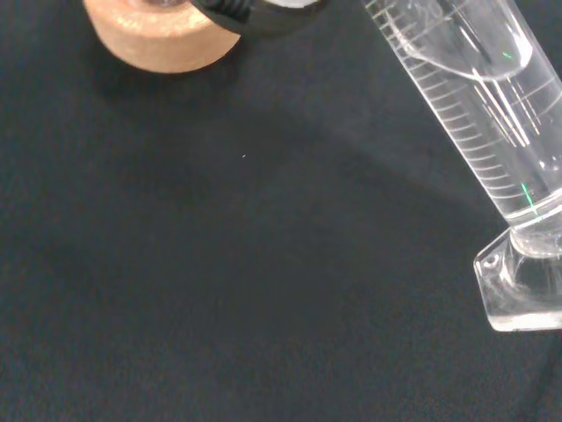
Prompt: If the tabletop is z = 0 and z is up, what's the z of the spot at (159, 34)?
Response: 27 millimeters

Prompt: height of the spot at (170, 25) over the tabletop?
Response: 28 millimeters

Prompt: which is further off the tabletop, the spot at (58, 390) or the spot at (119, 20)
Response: the spot at (119, 20)

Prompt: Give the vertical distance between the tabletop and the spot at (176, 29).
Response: 28 millimeters

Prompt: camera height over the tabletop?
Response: 234 millimeters

